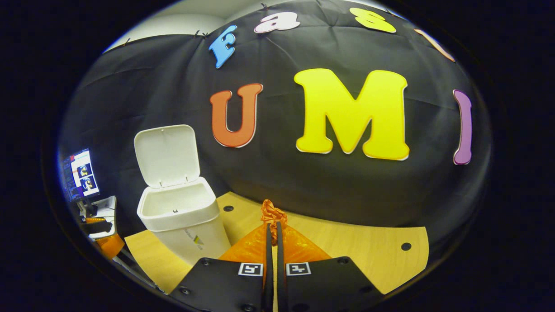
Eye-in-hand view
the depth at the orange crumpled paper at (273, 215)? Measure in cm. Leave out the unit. 14.3
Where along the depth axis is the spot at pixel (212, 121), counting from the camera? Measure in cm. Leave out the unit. 61.5
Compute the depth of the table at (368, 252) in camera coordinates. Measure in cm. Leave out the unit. 30.9
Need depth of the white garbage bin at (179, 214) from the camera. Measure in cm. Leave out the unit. 20.2
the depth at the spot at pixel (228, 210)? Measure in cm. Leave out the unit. 60.9
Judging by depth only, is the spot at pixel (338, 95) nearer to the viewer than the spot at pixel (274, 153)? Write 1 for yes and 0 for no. 1
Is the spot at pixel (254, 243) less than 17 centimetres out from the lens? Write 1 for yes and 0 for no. 1
